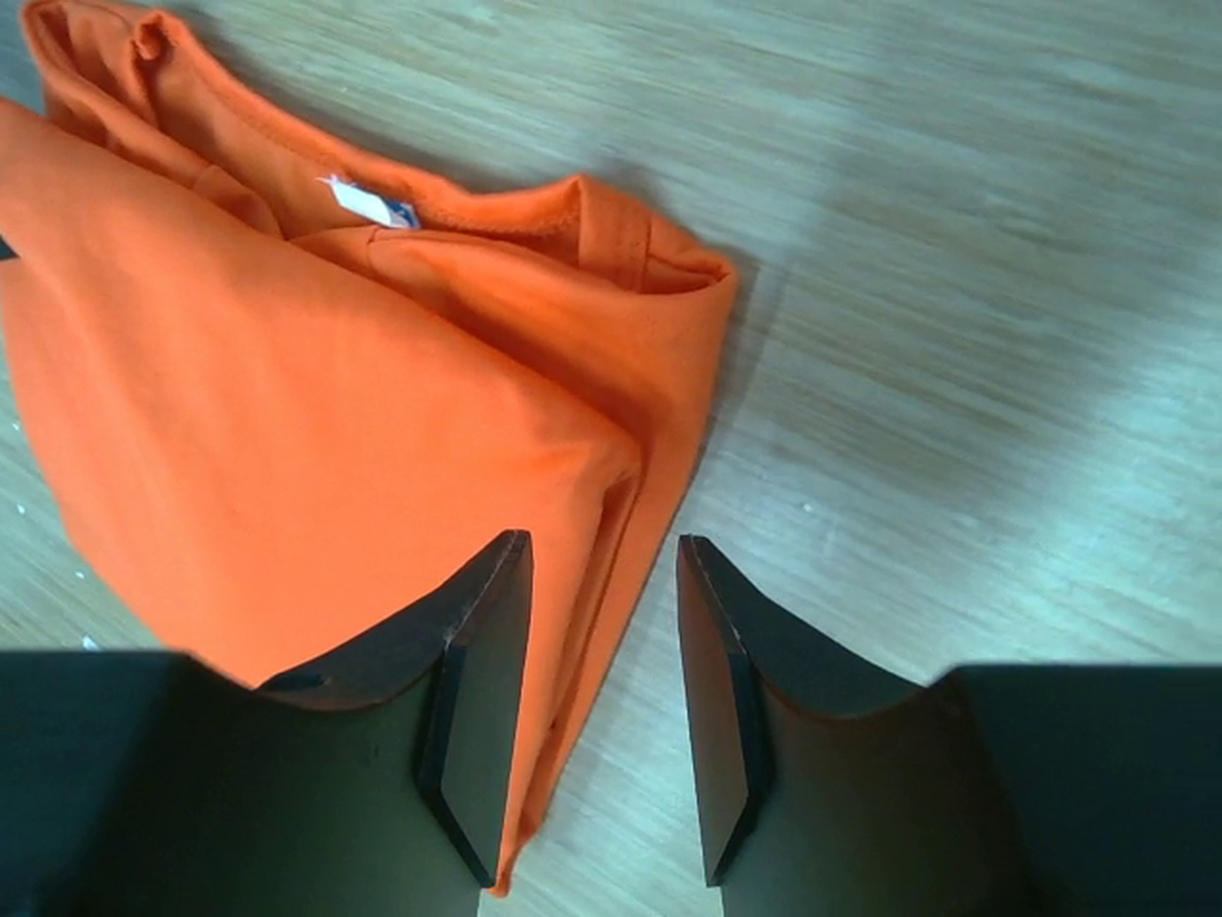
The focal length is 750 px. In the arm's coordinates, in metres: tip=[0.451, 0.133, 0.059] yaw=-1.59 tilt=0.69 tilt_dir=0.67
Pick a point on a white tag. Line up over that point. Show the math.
White tag: at (396, 214)
Where the gripper would land: (664, 493)
Gap right in the picture ≈ -0.071 m
Gap up in the picture ≈ 0.061 m
Picture right, in the arm's axes = (cos(yaw), sin(yaw)) = (cos(-1.59), sin(-1.59)) = (-0.019, -1.000)
Picture up, in the arm's axes = (-sin(yaw), cos(yaw)) = (1.000, -0.019)
Move = gap right × picture right + gap up × picture up = -0.071 × (-0.019, -1.000) + 0.061 × (1.000, -0.019) = (0.062, 0.070) m
Target = tip + move = (0.451, 0.133) + (0.062, 0.070) = (0.513, 0.203) m
Distance to move = √(0.062² + 0.070²) = 0.094 m
Lined up to begin with (within 0.02 m)? 0.094 ≥ 0.02, so no
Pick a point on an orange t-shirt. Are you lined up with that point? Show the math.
Orange t-shirt: at (291, 402)
Where the gripper would land: (664, 493)
Gap right in the picture ≈ -0.100 m
Gap up in the picture ≈ 0.012 m
Picture right, in the arm's axes = (cos(yaw), sin(yaw)) = (cos(-1.59), sin(-1.59)) = (-0.019, -1.000)
Picture up, in the arm's axes = (-sin(yaw), cos(yaw)) = (1.000, -0.019)
Move = gap right × picture right + gap up × picture up = -0.100 × (-0.019, -1.000) + 0.012 × (1.000, -0.019) = (0.014, 0.100) m
Target = tip + move = (0.451, 0.133) + (0.014, 0.100) = (0.465, 0.233) m
Distance to move = √(0.014² + 0.100²) = 0.101 m
Lined up (within 0.02 m)? 0.101 ≥ 0.02, so no
